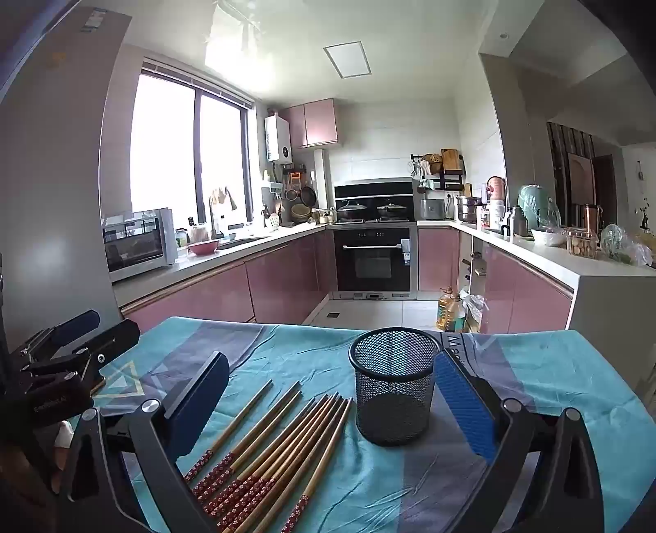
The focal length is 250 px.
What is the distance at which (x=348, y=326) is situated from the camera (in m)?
2.08

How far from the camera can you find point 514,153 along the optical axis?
122.0 centimetres

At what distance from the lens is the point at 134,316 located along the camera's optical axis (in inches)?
24.38

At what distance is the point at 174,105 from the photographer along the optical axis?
49.51 inches

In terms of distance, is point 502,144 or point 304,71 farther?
point 304,71

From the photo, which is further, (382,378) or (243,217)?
(243,217)

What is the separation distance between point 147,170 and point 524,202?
7.872ft

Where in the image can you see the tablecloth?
(553,369)

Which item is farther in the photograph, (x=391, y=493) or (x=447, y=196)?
(x=447, y=196)

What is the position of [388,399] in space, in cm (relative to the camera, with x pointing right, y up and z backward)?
(5.2, -10.0, -19.6)

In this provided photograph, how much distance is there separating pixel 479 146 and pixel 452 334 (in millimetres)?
2177

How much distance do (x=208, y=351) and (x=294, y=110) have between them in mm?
2959

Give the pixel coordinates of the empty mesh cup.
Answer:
[393,394]

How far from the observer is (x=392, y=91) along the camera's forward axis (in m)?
2.11

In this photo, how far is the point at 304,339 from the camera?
0.44 meters

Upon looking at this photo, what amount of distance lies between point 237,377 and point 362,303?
2.21 metres

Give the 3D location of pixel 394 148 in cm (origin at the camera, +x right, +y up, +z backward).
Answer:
(76.1, 155.5, -252.7)

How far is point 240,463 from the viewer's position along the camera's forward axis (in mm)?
197

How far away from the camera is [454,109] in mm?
2160
